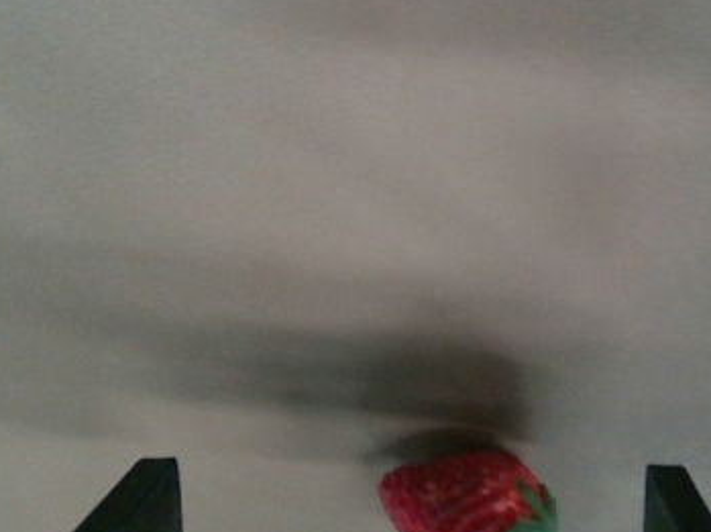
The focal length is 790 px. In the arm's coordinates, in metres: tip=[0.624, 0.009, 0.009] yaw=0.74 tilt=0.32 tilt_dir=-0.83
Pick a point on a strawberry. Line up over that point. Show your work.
Strawberry: pixel (469, 512)
Going straight down, the gripper lands at: (421, 450)
Error right in the image ~ 0.010 m
Error up in the image ~ -0.005 m
Image right, in the arm's axes = (cos(yaw), sin(yaw)) = (cos(0.74), sin(0.74)) = (0.738, 0.674)
Image up, in the arm's axes = (-sin(yaw), cos(yaw)) = (-0.674, 0.738)
Move = error right * image right + error up * image up = 0.010 * (0.738, 0.674) + (-0.005) * (-0.674, 0.738) = (0.011, 0.003) m
Target = tip + move = (0.624, 0.009) + (0.011, 0.003) = (0.635, 0.012) m
Length of the move = sqrt(0.011**2 + 0.003**2) = 0.011 m
Already lined up (within 0.02 m)? 0.011 < 0.02, so yes
